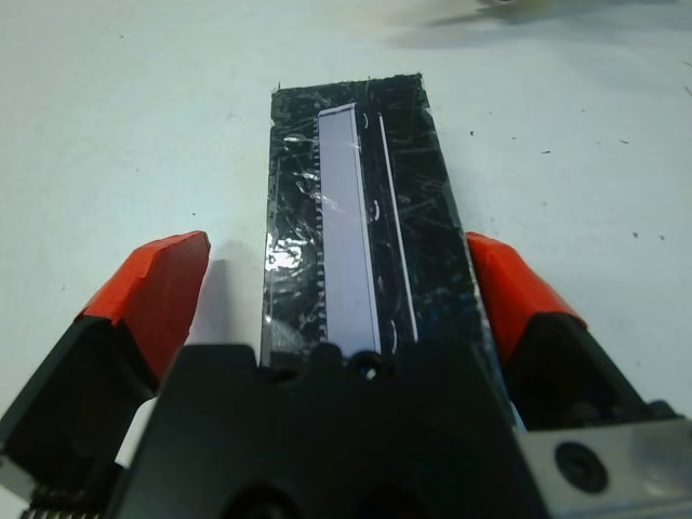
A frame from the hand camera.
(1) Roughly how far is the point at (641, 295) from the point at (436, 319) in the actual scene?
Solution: Around 8.3 centimetres, point to point.
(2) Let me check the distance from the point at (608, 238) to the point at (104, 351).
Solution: It comes to 16.3 centimetres.
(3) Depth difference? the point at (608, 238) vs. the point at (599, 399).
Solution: Something like 5.8 centimetres.
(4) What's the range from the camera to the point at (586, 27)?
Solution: Approximately 18.4 centimetres.
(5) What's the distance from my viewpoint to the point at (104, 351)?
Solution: Close to 7.3 centimetres.
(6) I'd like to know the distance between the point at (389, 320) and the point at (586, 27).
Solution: It's about 23.1 centimetres.
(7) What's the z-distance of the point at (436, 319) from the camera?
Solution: About 8.2 centimetres from the camera.
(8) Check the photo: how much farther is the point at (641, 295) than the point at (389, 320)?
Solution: Just about 2.5 centimetres.
